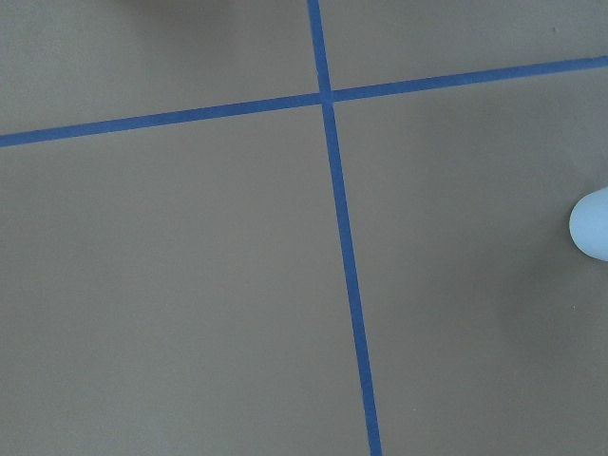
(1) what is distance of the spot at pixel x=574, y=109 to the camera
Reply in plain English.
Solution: From where the picture was taken, the spot at pixel x=574, y=109 is about 15.0 in away.
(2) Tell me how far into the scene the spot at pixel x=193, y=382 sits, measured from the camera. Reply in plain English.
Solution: The spot at pixel x=193, y=382 is at a depth of 14.7 in.
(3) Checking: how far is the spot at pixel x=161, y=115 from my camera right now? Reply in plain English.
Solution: The depth of the spot at pixel x=161, y=115 is 14.8 in.
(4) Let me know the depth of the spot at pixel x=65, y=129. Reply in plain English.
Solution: The estimated depth of the spot at pixel x=65, y=129 from the camera is 14.7 in.
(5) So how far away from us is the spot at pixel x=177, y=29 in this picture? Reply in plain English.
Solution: As far as I can tell, the spot at pixel x=177, y=29 is 14.8 in from the camera.
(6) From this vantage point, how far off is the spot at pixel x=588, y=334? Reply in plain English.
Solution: Relative to the camera, the spot at pixel x=588, y=334 sits at a depth of 14.9 in.
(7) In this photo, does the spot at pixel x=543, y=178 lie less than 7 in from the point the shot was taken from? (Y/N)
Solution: N
